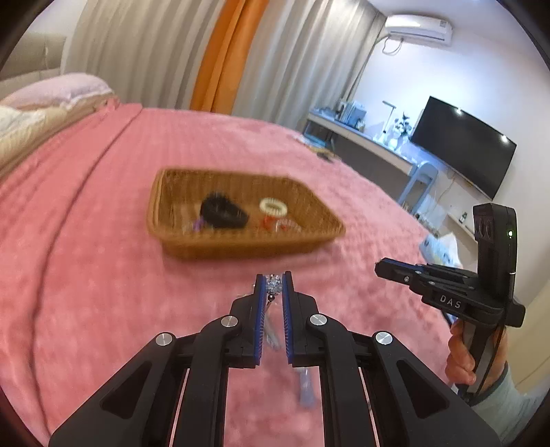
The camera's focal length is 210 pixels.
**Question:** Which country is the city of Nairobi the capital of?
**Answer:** Nairobi is the capital of Kenya.

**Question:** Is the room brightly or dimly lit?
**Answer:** The room is brightly lit.

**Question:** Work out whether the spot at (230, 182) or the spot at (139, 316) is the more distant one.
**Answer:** spot at (230, 182)

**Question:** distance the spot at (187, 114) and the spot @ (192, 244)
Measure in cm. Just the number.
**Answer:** 115.2

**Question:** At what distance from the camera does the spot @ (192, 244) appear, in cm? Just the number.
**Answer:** 21.1

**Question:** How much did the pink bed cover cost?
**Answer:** Can't tell from the photo.

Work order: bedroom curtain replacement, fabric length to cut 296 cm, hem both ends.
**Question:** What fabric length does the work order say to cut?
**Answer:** 296 cm

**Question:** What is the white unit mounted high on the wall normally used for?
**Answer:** It is an air conditioner, normally used to cool the room.

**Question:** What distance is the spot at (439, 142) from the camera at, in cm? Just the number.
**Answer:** 131.7

